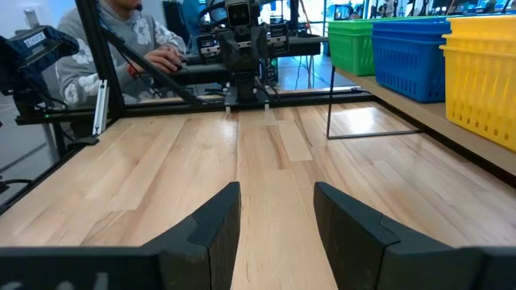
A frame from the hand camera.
Check whether the blue basket @ (409, 60) sits less than 10 cm away from the jaw tips. (Y/N)

N.

How far must the fingertips go to be at the yellow basket @ (480, 71) in cm? No need to be exact.

18 cm.

